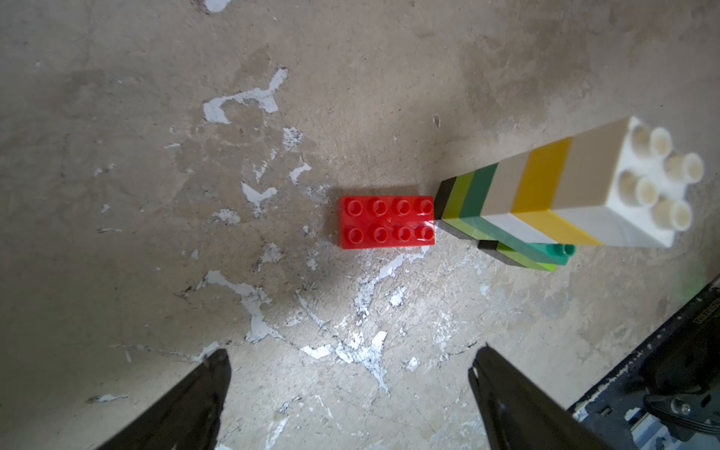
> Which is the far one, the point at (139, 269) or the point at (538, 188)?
the point at (139, 269)
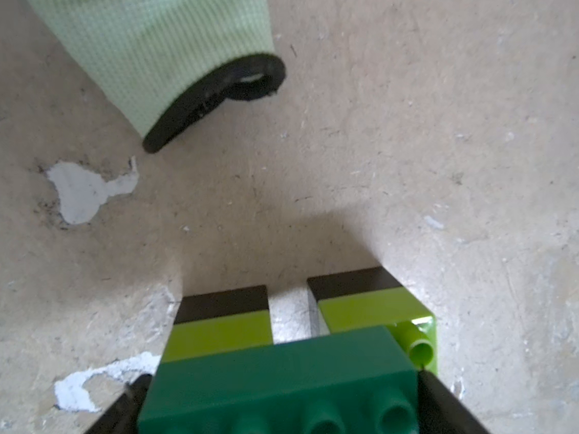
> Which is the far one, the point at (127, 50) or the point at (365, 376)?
the point at (127, 50)
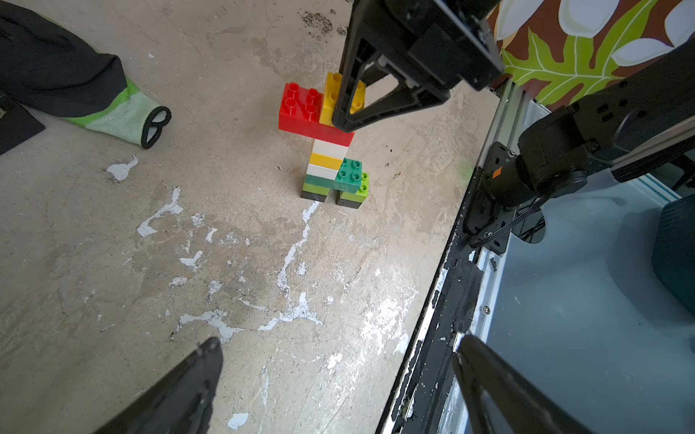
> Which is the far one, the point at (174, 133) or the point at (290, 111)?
the point at (174, 133)
